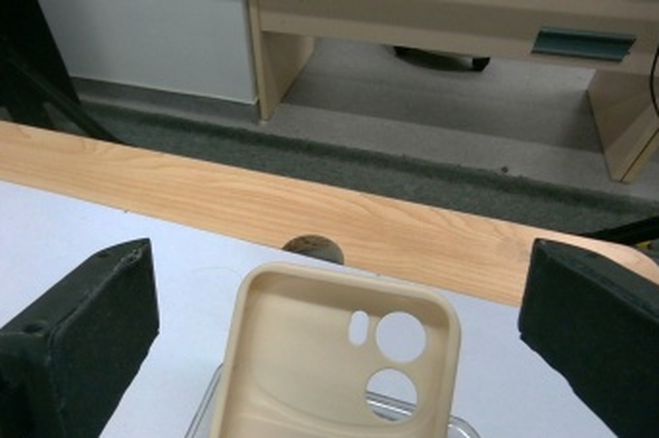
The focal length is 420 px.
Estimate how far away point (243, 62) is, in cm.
136.9
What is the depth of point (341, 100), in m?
1.62
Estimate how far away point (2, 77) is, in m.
1.30
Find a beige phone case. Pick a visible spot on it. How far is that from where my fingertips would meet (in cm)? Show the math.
Where the fingertips would meet: pixel (333, 254), depth ≈ 11.2 cm
Beige phone case: pixel (294, 415), depth ≈ 15.3 cm
Ahead = object depth - fingertip depth = 15.3 - 11.2 = 4.1 cm
Right of the fingertips ≈ -1.1 cm
Down from the fingertips ≈ 6.2 cm
Total distance = √(ahead² + right² + down²) = √(4.1² + (-1.1)² + 6.2²) = 7.5 cm
